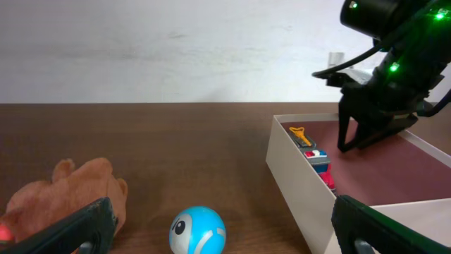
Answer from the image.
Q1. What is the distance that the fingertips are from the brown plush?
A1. 8.7 inches

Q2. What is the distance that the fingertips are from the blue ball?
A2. 5.7 inches

